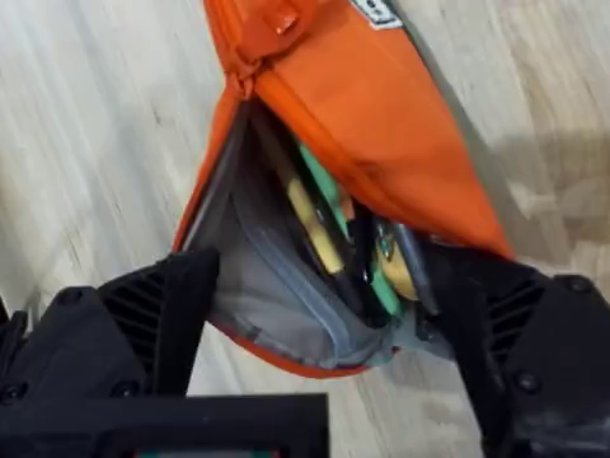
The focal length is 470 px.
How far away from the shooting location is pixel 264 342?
0.201m

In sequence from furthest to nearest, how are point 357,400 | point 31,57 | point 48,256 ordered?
point 48,256
point 31,57
point 357,400

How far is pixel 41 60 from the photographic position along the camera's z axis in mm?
342

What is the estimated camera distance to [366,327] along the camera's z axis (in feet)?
0.770

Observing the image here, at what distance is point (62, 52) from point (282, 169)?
210mm

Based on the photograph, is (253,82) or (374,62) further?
(374,62)

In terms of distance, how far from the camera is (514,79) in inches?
8.38

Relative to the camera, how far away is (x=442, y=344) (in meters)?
0.228

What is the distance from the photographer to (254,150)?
22.8 cm

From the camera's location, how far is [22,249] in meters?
0.400

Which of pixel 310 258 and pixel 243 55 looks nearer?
pixel 243 55

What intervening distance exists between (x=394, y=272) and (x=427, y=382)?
0.079 meters

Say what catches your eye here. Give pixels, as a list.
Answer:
- gaping bag (352, 103)

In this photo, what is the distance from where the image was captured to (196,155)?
30.1 cm

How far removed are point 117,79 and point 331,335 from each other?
0.740 feet

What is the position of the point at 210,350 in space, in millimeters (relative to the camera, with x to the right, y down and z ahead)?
(-67, 86, 334)

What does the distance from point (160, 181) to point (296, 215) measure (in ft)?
0.406

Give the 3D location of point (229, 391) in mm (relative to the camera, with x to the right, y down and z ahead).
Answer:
(-54, 115, 334)
